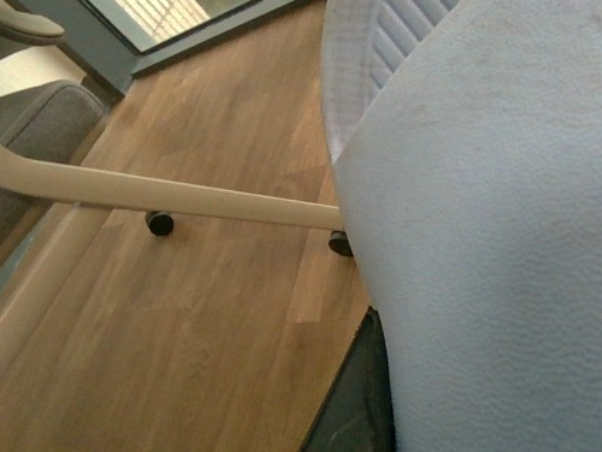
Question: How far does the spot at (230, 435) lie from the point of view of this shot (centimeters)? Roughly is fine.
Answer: approximately 81 centimeters

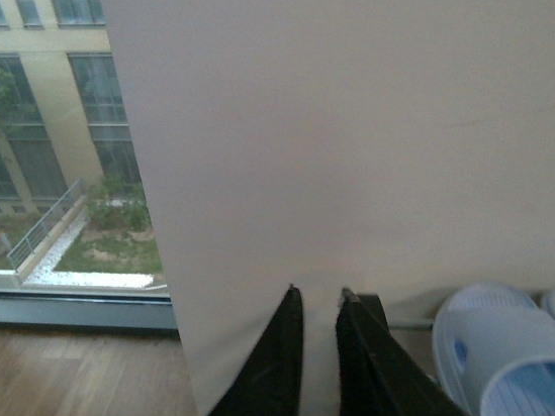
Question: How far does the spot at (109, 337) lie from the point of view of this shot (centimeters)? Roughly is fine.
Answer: approximately 102 centimeters

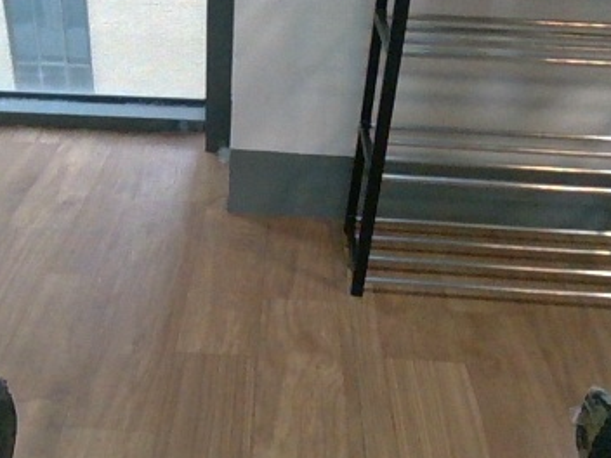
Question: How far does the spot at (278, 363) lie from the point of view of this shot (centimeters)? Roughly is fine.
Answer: approximately 86 centimeters

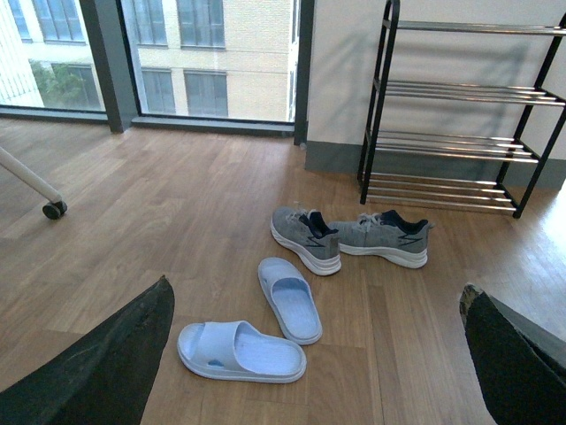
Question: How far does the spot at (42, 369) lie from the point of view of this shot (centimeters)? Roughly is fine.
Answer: approximately 6 centimeters

